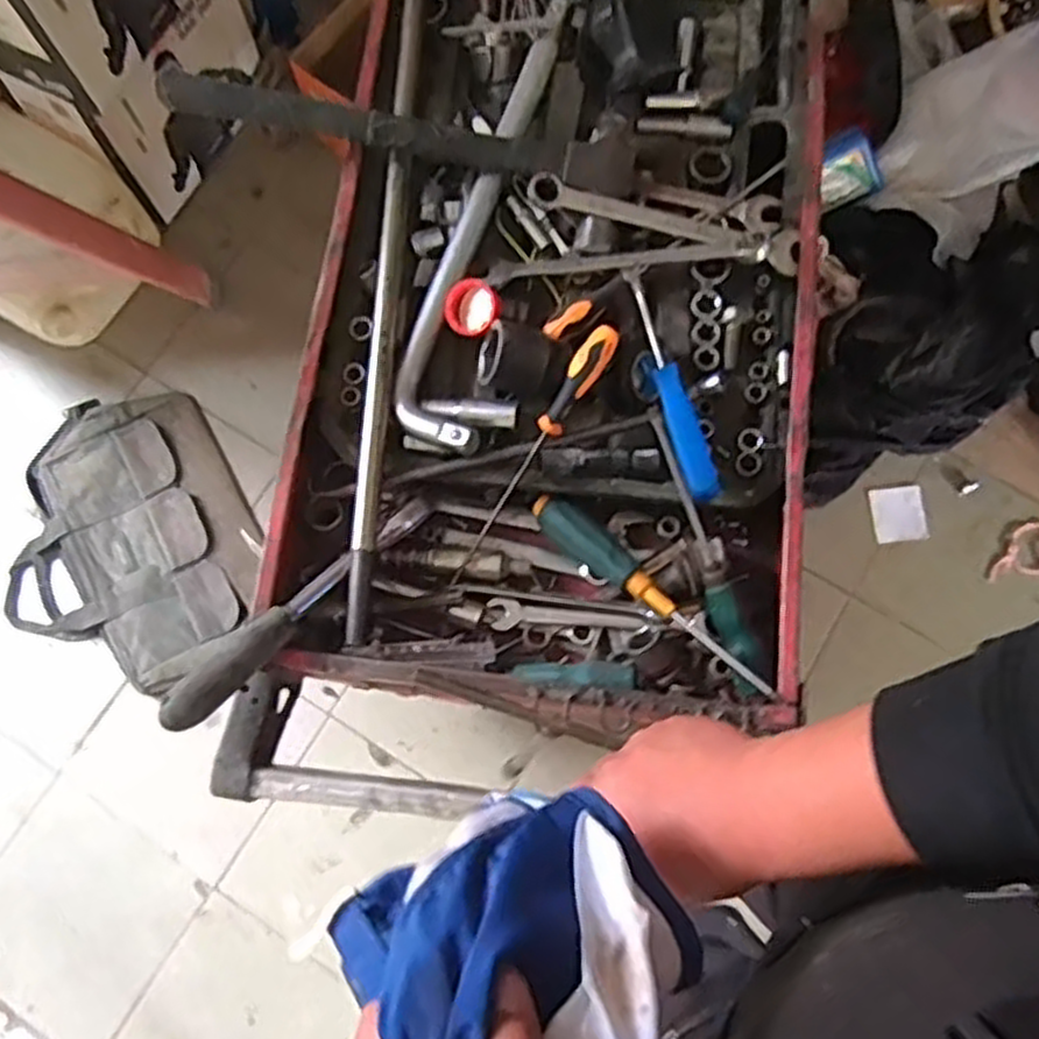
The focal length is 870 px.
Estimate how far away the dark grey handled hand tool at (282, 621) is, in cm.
61.3
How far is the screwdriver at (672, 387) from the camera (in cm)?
64.7
